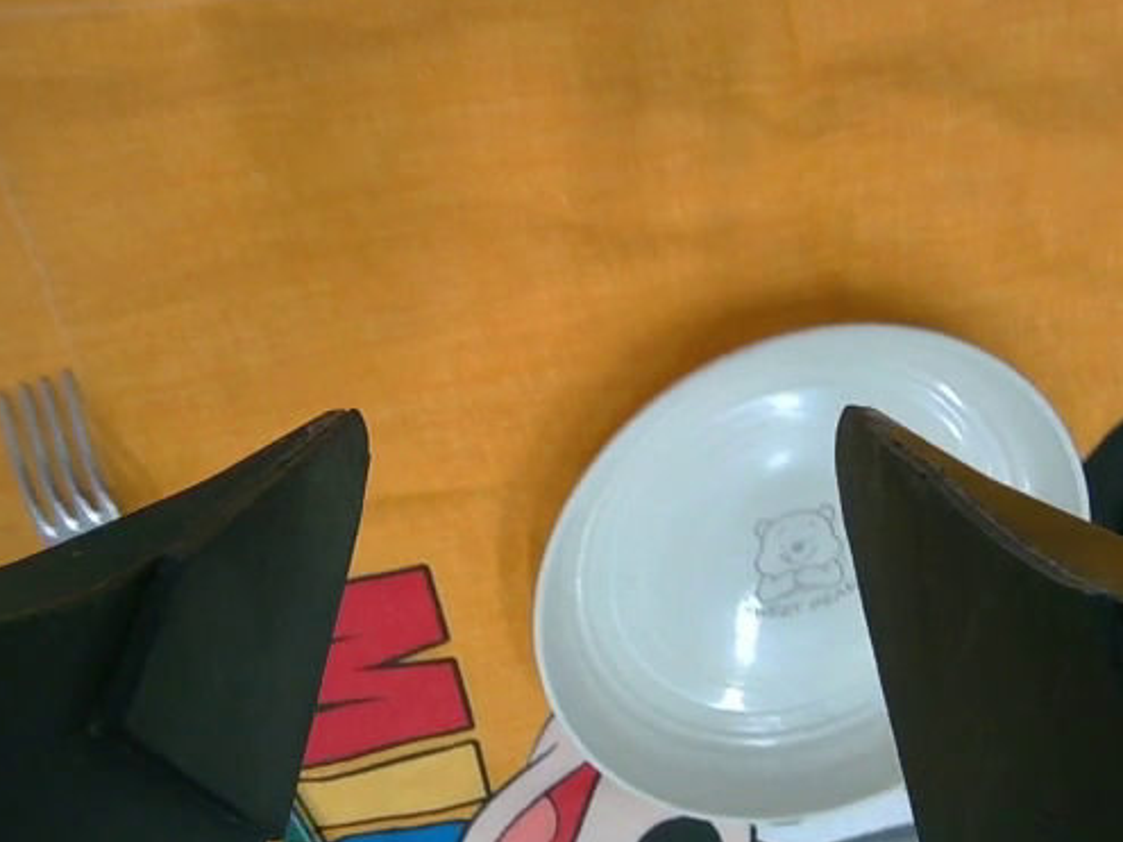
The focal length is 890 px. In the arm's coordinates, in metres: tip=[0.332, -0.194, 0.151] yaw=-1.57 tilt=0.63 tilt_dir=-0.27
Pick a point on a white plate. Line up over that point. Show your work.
White plate: pixel (704, 652)
Spot straight below the gripper: (520, 269)
Gap right in the image ≈ 0.065 m
Gap up in the image ≈ -0.152 m
Image right, in the arm's axes = (cos(yaw), sin(yaw)) = (cos(-1.57), sin(-1.57)) = (0.001, -1.000)
Image up, in the arm's axes = (-sin(yaw), cos(yaw)) = (1.000, 0.001)
Move = gap right × image right + gap up × image up = 0.065 × (0.001, -1.000) + (-0.152) × (1.000, 0.001) = (-0.152, -0.065) m
New position = tip + move = (0.332, -0.194) + (-0.152, -0.065) = (0.180, -0.259) m
Length of the move = √((-0.152)² + (-0.065)²) = 0.165 m
Lined up already (within 0.02 m)? 0.165 ≥ 0.02, so no
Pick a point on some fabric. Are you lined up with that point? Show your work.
Fabric: pixel (452, 107)
Spot straight below the gripper: (520, 269)
Gap right in the image ≈ -0.019 m
Gap up in the image ≈ 0.049 m
Image right, in the arm's axes = (cos(yaw), sin(yaw)) = (cos(-1.57), sin(-1.57)) = (0.001, -1.000)
Image up, in the arm's axes = (-sin(yaw), cos(yaw)) = (1.000, 0.001)
Move = gap right × image right + gap up × image up = -0.019 × (0.001, -1.000) + 0.049 × (1.000, 0.001) = (0.049, 0.019) m
New position = tip + move = (0.332, -0.194) + (0.049, 0.019) = (0.381, -0.175) m
Length of the move = √(0.049² + 0.019²) = 0.053 m
Lined up (within 0.02 m)? 0.053 ≥ 0.02, so no
